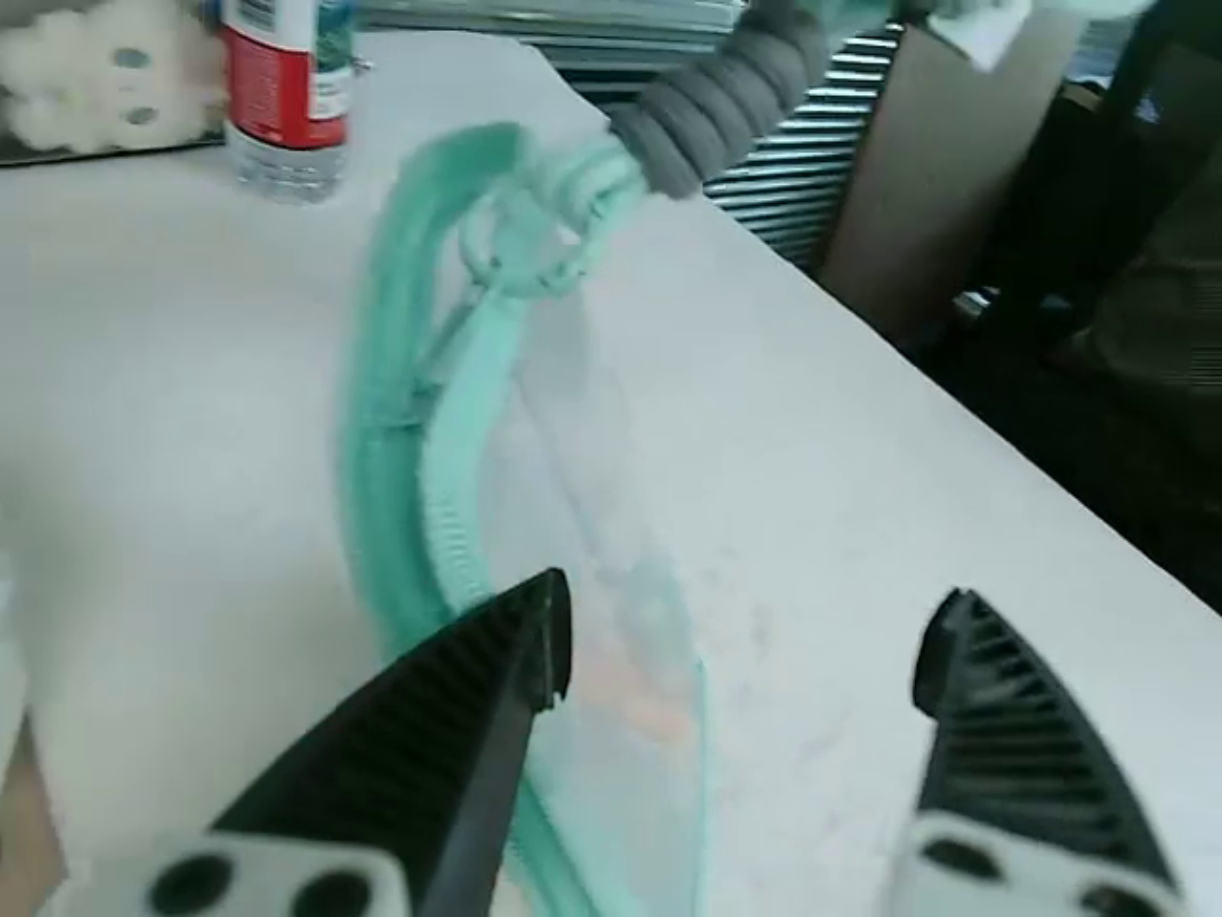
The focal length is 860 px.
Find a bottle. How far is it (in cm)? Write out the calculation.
Position in the image: (287, 86)
Endpoints: (228, 100), (350, 100)
Size in pixels = 350 - 228 = 122 px
True size ≈ 5.8 cm
Distance = focal length · true size / size in pixels = 860 · 5.8 / 122 = 40.9 cm
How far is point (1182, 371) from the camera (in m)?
0.60
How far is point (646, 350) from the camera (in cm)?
48.7
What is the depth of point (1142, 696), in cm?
40.4
